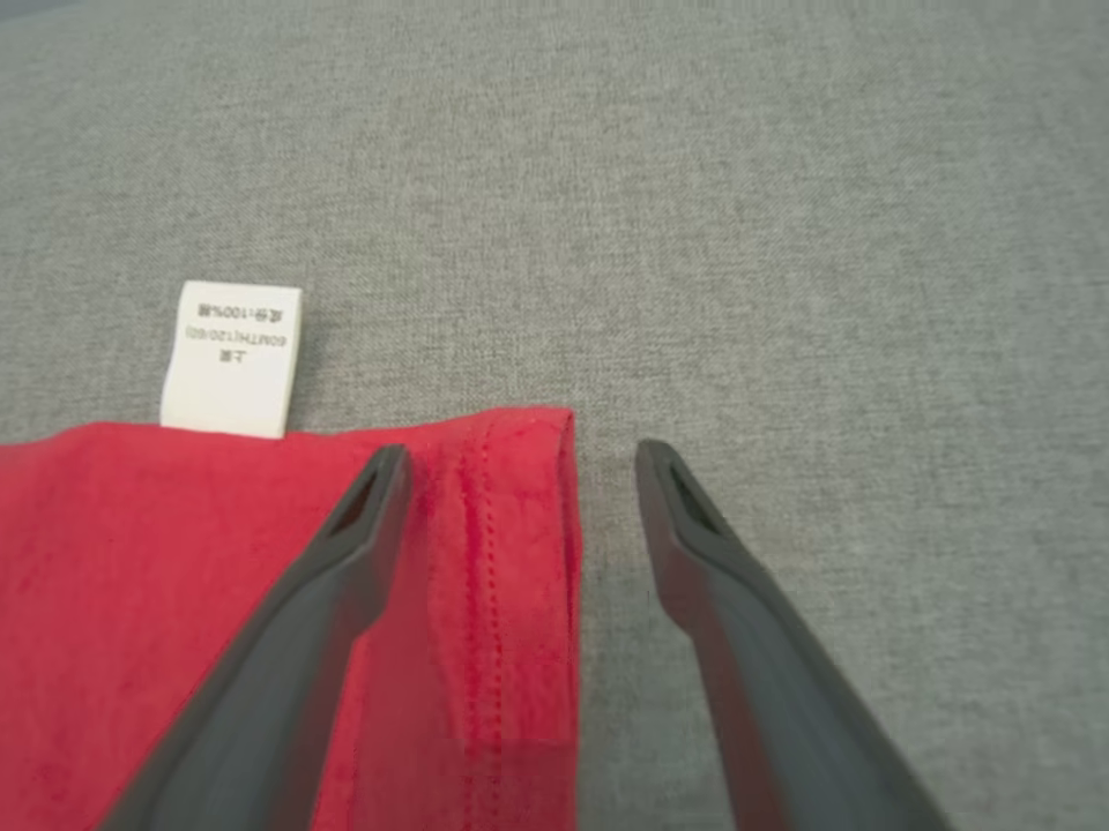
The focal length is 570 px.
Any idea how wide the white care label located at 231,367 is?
2.6 cm
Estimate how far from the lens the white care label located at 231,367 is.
11.6 cm
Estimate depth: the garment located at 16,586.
11.0 cm
